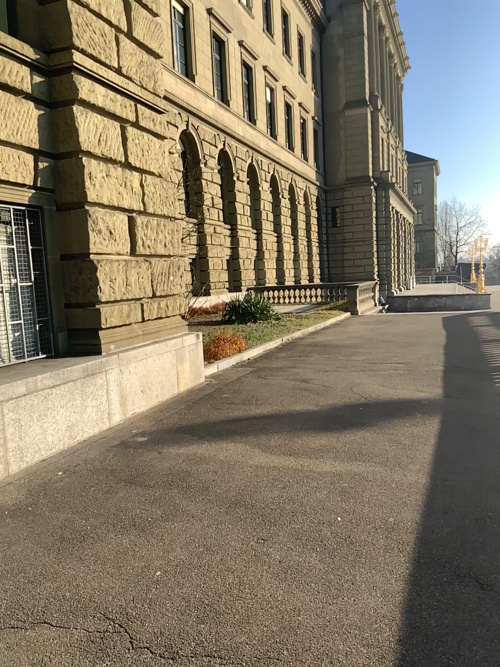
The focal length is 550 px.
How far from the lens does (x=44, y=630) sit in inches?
94.6

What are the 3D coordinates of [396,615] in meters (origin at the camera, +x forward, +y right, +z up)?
(2.47, 0.66, -1.29)

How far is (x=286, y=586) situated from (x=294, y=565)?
0.19m

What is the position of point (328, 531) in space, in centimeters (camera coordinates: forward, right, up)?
(325, 46, -120)

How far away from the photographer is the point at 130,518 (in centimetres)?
343

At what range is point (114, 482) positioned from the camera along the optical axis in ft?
13.1

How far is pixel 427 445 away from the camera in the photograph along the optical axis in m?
4.66

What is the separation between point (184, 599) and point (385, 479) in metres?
1.90

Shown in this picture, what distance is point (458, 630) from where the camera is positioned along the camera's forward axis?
7.79 feet

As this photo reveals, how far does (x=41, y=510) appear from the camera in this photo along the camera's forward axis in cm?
356

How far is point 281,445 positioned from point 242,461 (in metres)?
0.47

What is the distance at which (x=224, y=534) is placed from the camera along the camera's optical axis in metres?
3.23

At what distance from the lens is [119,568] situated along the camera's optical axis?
9.43 ft

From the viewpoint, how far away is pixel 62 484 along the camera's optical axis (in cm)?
397

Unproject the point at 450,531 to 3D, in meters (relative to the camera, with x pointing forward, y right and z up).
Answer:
(3.24, 1.18, -1.20)
